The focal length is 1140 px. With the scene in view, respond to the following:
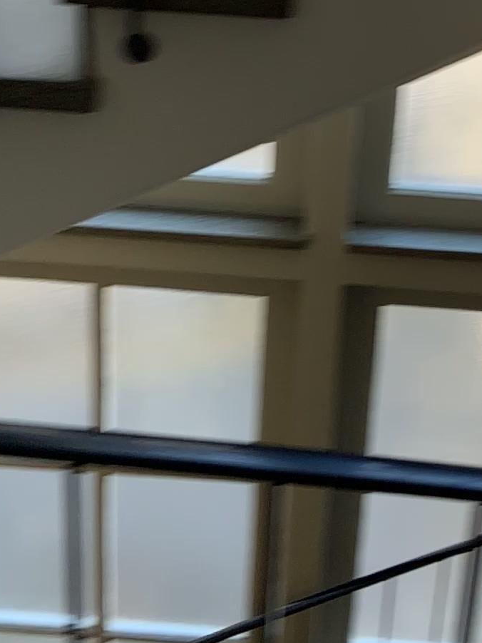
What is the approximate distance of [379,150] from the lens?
3.80 metres

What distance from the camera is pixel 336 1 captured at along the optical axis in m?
1.70

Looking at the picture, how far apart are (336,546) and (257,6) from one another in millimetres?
3410

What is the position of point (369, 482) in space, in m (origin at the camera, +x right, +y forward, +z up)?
(0.13, 1.16, -0.16)

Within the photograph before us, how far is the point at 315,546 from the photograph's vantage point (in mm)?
4789

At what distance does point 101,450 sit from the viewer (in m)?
1.23

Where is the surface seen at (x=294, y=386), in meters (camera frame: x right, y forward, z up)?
(0.20, 4.30, -0.24)

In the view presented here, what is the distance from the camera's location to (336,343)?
4.11 meters

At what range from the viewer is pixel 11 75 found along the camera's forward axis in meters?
1.78

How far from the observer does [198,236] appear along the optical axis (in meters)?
4.00

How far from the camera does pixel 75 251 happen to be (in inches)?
159

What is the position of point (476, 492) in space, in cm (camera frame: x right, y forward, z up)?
(24, 118, -17)

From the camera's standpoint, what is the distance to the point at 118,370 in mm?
4595
